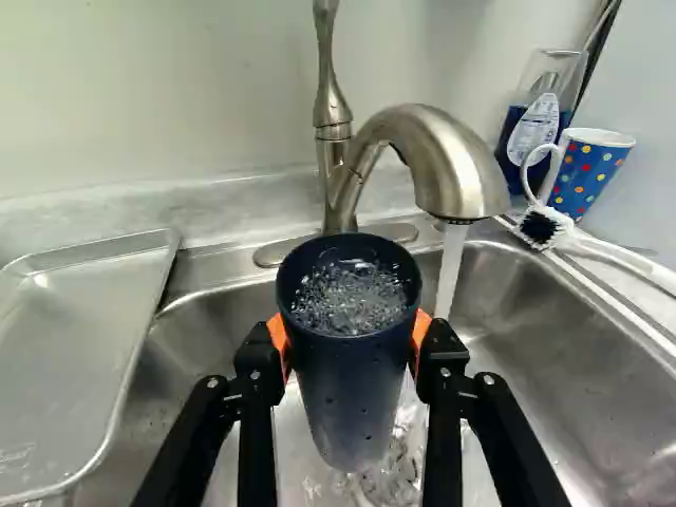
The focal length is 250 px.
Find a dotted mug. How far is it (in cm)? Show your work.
Pixel: (587, 155)
Endpoints: (552, 144), (606, 184)
Size in the image = √((606 - 552)² + (184 - 144)²) = 67 px
Physical size ≈ 9.7 cm
Distance from the camera = focal length × physical size / size in the image = 250 × 9.7 / 67 = 36.2 cm
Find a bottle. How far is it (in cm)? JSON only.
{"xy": [541, 110], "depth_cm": 38.3}
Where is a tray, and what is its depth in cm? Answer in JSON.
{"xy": [78, 305], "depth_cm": 31.1}
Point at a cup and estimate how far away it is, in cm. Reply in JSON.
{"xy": [351, 443], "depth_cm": 15.2}
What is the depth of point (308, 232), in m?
0.435
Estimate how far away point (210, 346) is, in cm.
35.2
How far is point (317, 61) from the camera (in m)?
0.338
